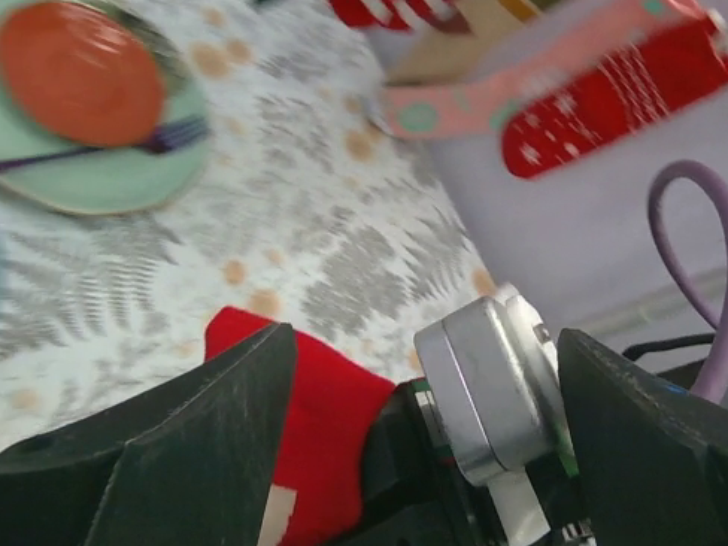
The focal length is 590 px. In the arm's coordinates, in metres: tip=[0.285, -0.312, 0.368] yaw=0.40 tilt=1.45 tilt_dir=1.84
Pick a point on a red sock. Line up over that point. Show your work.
Red sock: pixel (315, 415)
Where the gripper would land: (419, 343)
Error right in the picture ≈ 0.011 m (measured in the arm's xy plane; from this camera angle, the point appears left of the landing spot)
Error up in the picture ≈ -0.006 m
Picture right, in the arm's axes = (cos(yaw), sin(yaw)) = (cos(0.40), sin(0.40)) = (0.921, 0.389)
Picture up, in the arm's axes = (-sin(yaw), cos(yaw)) = (-0.389, 0.921)
Move = error right · picture right + error up · picture up = 0.011 · (0.921, 0.389) + (-0.006) · (-0.389, 0.921) = (0.012, -0.001) m
Goal = tip + move = (0.285, -0.312) + (0.012, -0.001) = (0.297, -0.313) m
Length of the move = √(0.012² + (-0.001)²) = 0.012 m
Lined up before the move (within 0.02 m)? 0.012 < 0.02, so yes
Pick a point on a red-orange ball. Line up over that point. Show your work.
Red-orange ball: pixel (76, 69)
Where the gripper would land: (419, 343)
Error right in the picture ≈ -0.065 m
Error up in the picture ≈ 0.289 m
Picture right, in the arm's axes = (cos(yaw), sin(yaw)) = (cos(0.40), sin(0.40)) = (0.921, 0.389)
Picture up, in the arm's axes = (-sin(yaw), cos(yaw)) = (-0.389, 0.921)
Move = error right · picture right + error up · picture up = -0.065 · (0.921, 0.389) + 0.289 · (-0.389, 0.921) = (-0.172, 0.241) m
Goal = tip + move = (0.285, -0.312) + (-0.172, 0.241) = (0.113, -0.071) m
Length of the move = √((-0.172)² + 0.241²) = 0.296 m
Lined up before the move (within 0.02 m)? 0.296 ≥ 0.02, so no
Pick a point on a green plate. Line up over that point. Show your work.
Green plate: pixel (129, 176)
Where the gripper would land: (419, 343)
Error right in the picture ≈ -0.004 m
Error up in the picture ≈ 0.226 m
Picture right, in the arm's axes = (cos(yaw), sin(yaw)) = (cos(0.40), sin(0.40)) = (0.921, 0.389)
Picture up, in the arm's axes = (-sin(yaw), cos(yaw)) = (-0.389, 0.921)
Move = error right · picture right + error up · picture up = -0.004 · (0.921, 0.389) + 0.226 · (-0.389, 0.921) = (-0.092, 0.207) m
Goal = tip + move = (0.285, -0.312) + (-0.092, 0.207) = (0.193, -0.105) m
Length of the move = √((-0.092)² + 0.207²) = 0.227 m
Lined up before the move (within 0.02 m)? 0.227 ≥ 0.02, so no
